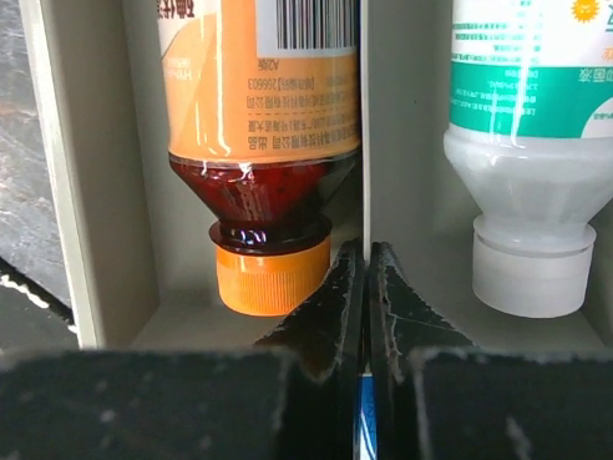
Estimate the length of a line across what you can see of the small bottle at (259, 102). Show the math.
Physical span ≈ 4.2 cm
Edges: (167, 103), (358, 102)
Span in the image = √((358 − 167)² + (103 − 102)²) = 191 px
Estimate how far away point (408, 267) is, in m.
0.163
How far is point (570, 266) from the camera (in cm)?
12.6
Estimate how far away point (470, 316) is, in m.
0.157
